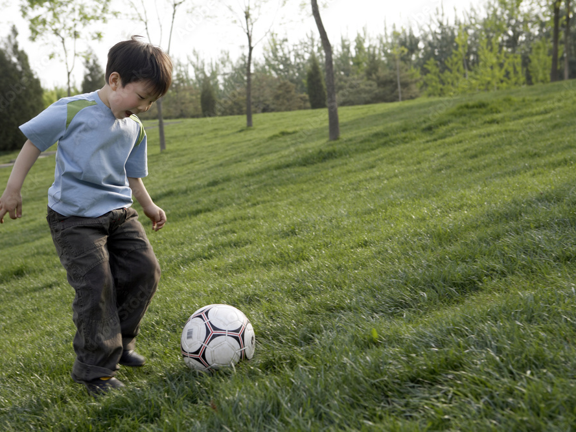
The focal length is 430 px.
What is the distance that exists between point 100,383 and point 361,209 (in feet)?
13.9

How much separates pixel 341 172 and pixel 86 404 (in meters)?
7.96

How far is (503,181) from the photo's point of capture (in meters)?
5.97

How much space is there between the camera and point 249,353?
266 cm

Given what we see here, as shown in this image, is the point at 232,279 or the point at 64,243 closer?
the point at 64,243

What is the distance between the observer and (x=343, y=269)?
12.8 feet

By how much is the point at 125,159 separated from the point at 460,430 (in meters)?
2.52

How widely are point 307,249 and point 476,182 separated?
10.1 feet

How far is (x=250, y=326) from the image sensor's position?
2.78 m

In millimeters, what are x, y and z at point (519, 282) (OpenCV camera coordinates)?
(1545, 444, 2918)

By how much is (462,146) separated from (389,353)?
8220 millimetres

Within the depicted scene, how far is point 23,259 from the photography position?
811cm

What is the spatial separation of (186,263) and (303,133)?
15516 millimetres

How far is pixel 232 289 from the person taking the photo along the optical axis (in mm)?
3907

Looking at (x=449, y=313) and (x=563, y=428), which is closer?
(x=563, y=428)

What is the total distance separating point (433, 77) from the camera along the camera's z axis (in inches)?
2236

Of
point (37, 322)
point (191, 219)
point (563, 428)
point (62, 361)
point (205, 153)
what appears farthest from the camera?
point (205, 153)

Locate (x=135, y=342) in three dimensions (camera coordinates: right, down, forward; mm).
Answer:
(-1142, 952, 3229)

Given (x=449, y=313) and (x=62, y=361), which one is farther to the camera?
(x=62, y=361)

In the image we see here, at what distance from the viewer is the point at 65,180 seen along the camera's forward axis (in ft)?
8.89

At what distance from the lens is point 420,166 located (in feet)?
27.8

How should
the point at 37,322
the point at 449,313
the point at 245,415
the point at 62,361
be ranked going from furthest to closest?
the point at 37,322
the point at 62,361
the point at 449,313
the point at 245,415

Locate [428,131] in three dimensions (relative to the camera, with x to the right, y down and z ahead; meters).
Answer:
(3.94, -2.38, 12.23)
